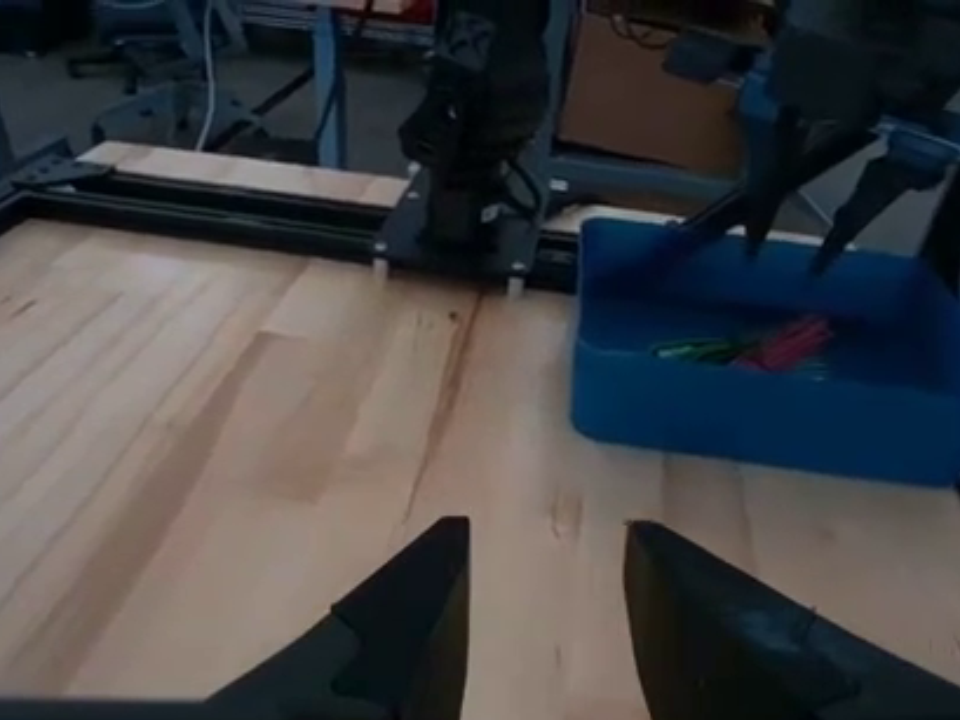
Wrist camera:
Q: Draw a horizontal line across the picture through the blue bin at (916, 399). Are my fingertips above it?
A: no
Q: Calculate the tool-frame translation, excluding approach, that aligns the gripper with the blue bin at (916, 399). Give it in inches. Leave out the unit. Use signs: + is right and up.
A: (+8.8, -2.8)
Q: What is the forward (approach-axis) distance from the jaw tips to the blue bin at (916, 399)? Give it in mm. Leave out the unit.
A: 298
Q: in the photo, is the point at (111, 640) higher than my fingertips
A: no
